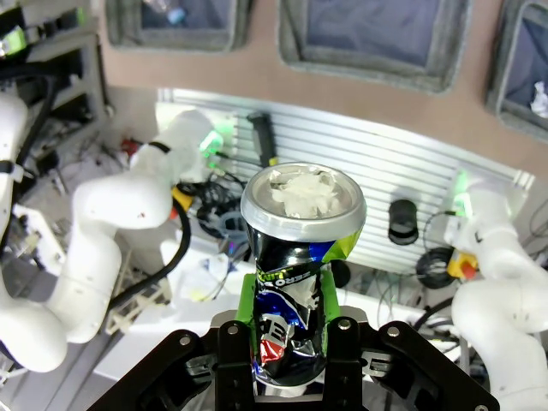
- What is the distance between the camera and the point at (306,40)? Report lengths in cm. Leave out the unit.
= 48.4
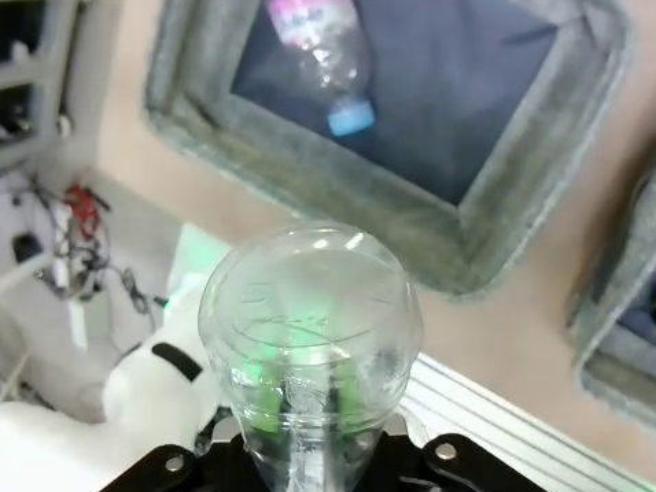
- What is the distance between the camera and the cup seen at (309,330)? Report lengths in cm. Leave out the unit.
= 9.7
